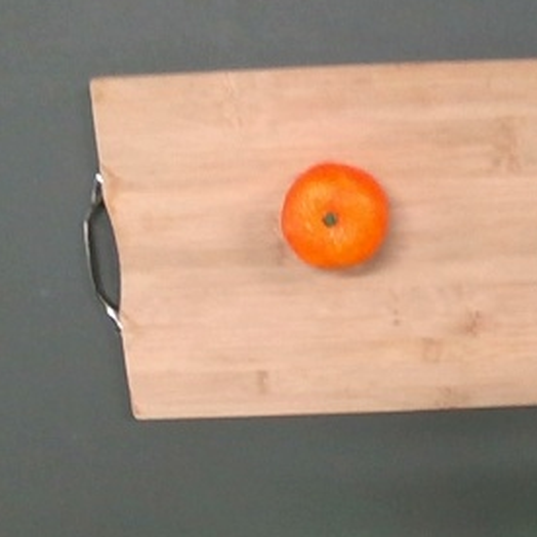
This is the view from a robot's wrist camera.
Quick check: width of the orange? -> around 6.5 cm
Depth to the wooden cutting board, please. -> around 53.7 cm
